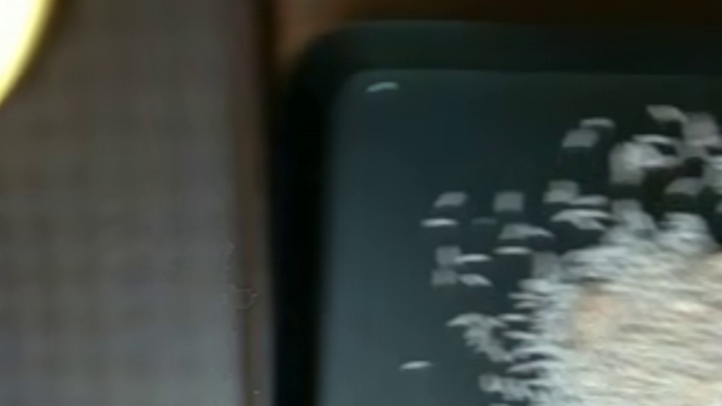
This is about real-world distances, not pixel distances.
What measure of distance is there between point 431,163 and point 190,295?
3.84 inches

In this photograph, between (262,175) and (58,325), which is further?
(58,325)

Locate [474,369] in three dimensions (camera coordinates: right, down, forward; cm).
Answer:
(3.8, 5.7, 27.6)

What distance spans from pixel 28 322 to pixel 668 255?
0.749 feet

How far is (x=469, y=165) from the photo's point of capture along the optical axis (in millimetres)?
272

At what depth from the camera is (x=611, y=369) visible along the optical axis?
0.870 ft

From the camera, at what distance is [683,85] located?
261mm

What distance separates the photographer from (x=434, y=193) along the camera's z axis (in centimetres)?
27.4

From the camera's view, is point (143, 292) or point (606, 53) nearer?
point (606, 53)

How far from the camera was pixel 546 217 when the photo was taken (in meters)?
0.269

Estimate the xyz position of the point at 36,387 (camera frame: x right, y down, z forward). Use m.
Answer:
(-0.126, 0.071, 0.299)

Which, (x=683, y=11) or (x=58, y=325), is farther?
(x=58, y=325)

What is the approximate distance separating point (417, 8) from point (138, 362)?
6.27 inches

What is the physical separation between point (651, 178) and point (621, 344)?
5.4 centimetres

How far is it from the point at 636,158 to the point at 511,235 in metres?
0.045

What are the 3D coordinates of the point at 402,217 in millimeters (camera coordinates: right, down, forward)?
(13, 6, 276)

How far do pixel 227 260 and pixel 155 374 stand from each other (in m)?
0.053

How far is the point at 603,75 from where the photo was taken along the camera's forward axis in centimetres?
26.4

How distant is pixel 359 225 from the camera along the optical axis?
0.278m

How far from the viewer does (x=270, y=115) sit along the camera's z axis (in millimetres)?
272

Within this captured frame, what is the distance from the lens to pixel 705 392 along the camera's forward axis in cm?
25.6
